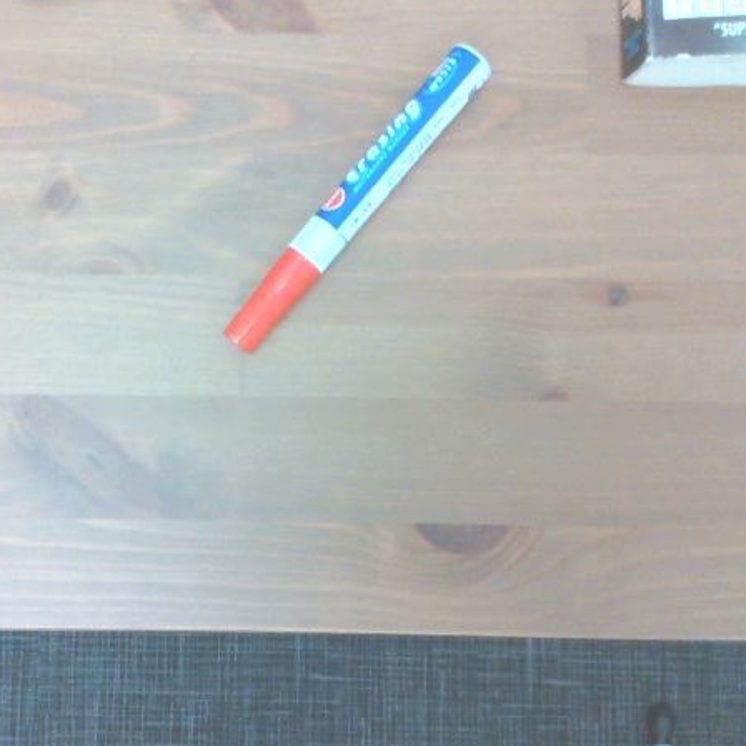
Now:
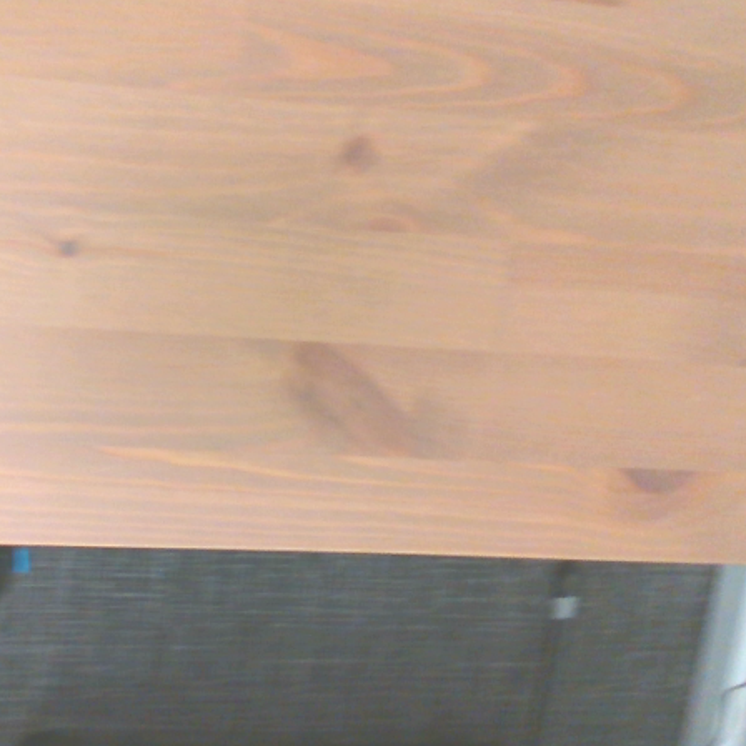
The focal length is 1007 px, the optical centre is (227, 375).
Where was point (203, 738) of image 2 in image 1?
out of view
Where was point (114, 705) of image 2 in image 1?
out of view
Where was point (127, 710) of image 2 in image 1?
out of view
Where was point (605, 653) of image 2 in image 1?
out of view
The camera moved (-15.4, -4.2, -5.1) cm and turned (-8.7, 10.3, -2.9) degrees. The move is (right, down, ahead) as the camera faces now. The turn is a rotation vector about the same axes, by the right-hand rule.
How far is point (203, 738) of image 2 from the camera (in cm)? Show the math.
Same point in image 1: out of view, so can't triangulate
Estimated depth: about 110.4 cm
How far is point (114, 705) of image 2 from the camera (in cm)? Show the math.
Same point in image 1: out of view, so can't triangulate
Estimated depth: about 108.4 cm
